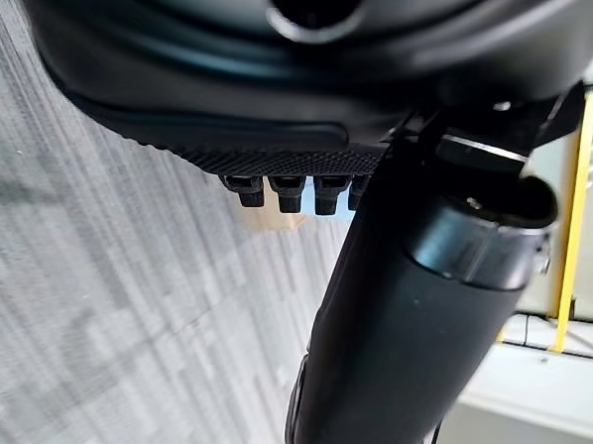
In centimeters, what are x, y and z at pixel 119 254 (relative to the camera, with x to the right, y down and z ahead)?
(-38.0, 7.1, 66.8)

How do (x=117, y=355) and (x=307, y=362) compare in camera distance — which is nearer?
(x=307, y=362)

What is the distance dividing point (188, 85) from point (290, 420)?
0.09 metres

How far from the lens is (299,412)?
0.254 feet

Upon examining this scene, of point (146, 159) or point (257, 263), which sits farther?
point (257, 263)

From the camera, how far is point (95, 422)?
24.65 inches

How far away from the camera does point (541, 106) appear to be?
4.8 centimetres

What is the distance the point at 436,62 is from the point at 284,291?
3.677ft

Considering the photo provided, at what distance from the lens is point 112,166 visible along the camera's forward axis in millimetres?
658

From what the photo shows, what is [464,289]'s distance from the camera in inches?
2.03

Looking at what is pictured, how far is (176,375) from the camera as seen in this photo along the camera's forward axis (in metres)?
0.78

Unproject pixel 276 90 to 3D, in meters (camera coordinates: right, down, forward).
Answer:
(-0.003, -0.023, 0.055)

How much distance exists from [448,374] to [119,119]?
0.09 m

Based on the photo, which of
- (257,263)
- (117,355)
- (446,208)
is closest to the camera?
(446,208)

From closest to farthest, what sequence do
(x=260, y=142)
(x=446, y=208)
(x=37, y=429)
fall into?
(x=446, y=208) → (x=260, y=142) → (x=37, y=429)

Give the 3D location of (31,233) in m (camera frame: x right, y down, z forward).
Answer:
(-0.467, 0.021, 0.553)

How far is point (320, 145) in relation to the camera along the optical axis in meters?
0.07

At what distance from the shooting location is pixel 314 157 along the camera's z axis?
0.281ft

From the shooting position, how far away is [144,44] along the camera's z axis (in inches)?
2.00

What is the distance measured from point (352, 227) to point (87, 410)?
800mm

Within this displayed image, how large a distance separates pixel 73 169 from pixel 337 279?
702 mm

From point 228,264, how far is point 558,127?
0.91 meters
